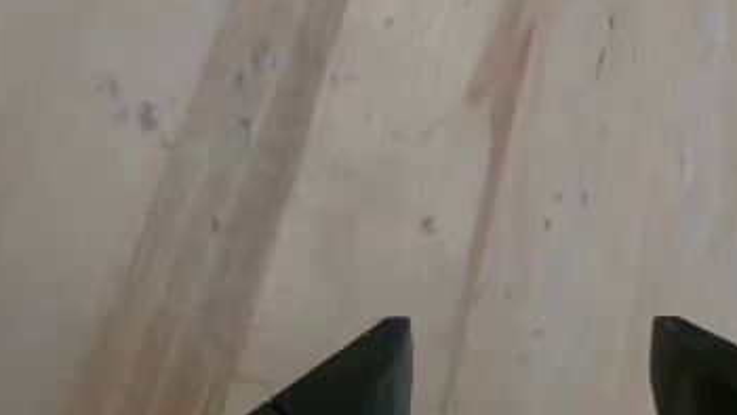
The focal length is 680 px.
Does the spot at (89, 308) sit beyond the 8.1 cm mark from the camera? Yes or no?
yes
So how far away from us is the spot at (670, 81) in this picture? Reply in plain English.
From the viewpoint of this photo, the spot at (670, 81) is 18.9 cm away.
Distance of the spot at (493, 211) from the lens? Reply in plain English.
In this image, the depth of the spot at (493, 211) is roughly 16.4 cm.
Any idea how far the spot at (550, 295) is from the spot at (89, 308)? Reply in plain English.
As the crow flies, the spot at (550, 295) to the spot at (89, 308) is 10.1 cm.
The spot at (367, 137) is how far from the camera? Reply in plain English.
The spot at (367, 137) has a depth from the camera of 15.7 cm.
